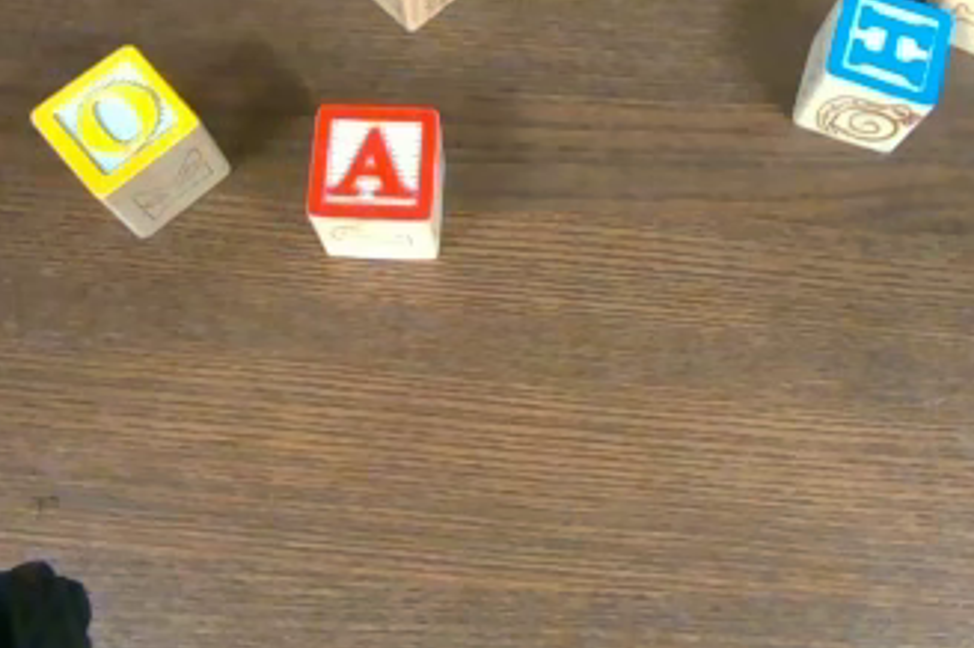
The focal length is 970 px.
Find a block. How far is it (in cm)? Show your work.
Location: (120, 123)
Edge pixels: (77, 77), (187, 205)
Apparent size = √((187 − 77)² + (205 − 77)²) = 169 px
Actual size ≈ 4.1 cm
Distance from the camera = focal length × actual size ÷ apparent size = 970 × 4.1 ÷ 169 = 23.5 cm
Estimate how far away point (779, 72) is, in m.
0.28
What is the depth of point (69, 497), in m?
0.24
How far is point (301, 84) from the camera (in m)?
0.28
